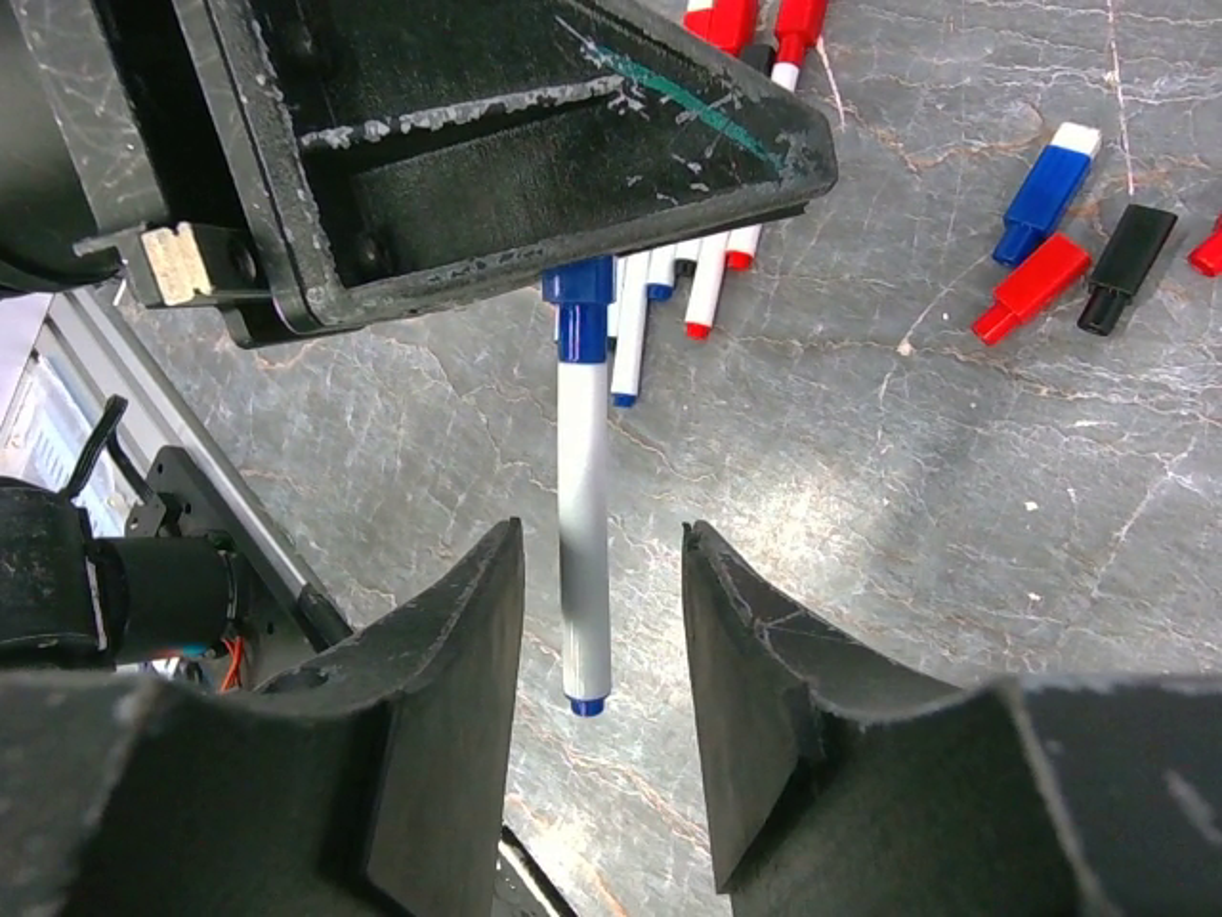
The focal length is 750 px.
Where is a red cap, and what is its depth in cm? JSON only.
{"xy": [1058, 262], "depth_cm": 20.5}
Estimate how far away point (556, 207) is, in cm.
11.2
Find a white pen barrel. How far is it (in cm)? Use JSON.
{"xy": [579, 381], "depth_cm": 13.2}
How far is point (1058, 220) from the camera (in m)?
0.213
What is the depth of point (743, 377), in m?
0.264
